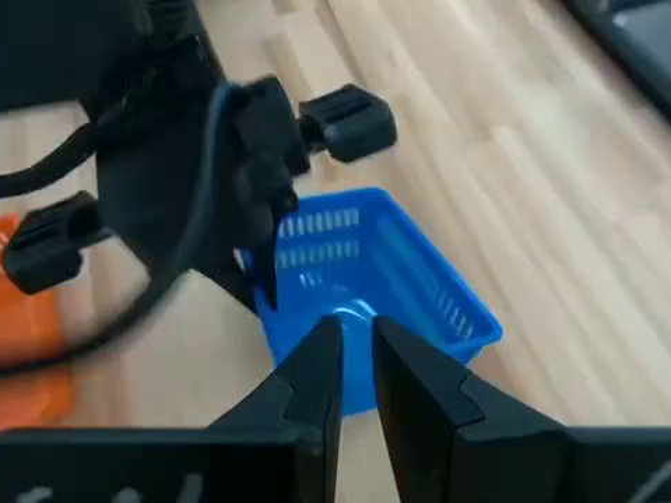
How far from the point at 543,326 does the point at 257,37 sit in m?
0.403

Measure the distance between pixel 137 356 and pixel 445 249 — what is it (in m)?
0.253

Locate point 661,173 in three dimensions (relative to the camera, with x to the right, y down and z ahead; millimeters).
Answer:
(288, -69, 409)

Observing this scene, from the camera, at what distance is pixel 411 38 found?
1.602 ft

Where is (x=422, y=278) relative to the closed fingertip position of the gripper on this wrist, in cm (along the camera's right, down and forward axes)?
(4.8, -0.2, 17.9)

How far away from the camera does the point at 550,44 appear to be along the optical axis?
1.589ft

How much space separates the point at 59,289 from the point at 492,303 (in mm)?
343

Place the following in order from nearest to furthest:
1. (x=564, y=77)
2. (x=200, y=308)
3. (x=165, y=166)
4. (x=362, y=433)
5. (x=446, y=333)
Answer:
(x=165, y=166) → (x=446, y=333) → (x=362, y=433) → (x=200, y=308) → (x=564, y=77)

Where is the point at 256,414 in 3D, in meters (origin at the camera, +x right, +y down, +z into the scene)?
(-0.011, 0.022, 0.061)

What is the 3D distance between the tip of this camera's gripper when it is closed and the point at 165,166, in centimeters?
9.8

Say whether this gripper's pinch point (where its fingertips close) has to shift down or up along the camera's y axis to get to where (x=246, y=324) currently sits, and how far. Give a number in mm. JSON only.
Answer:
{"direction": "down", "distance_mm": 36}

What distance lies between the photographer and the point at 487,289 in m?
0.358

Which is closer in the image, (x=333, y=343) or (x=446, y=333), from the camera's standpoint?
(x=333, y=343)

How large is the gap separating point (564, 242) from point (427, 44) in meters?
0.254

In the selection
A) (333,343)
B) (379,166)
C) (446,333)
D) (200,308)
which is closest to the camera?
(333,343)

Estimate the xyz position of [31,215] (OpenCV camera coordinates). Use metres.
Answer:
(-0.142, -0.017, 0.205)

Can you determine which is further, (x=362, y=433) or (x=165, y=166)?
(x=362, y=433)

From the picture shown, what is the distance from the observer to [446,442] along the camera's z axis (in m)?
0.063

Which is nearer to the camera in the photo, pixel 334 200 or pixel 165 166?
pixel 165 166

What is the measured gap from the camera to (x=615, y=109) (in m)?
0.443

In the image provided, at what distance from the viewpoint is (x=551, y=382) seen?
32.6cm

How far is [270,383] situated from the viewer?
0.230ft

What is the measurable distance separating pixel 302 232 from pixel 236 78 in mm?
229

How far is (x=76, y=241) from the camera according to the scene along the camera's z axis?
19.5 centimetres

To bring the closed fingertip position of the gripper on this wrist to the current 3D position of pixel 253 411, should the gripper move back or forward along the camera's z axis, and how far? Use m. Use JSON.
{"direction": "back", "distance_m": 0.048}

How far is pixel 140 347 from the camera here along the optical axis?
0.335m

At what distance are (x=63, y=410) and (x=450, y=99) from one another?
42.2 cm
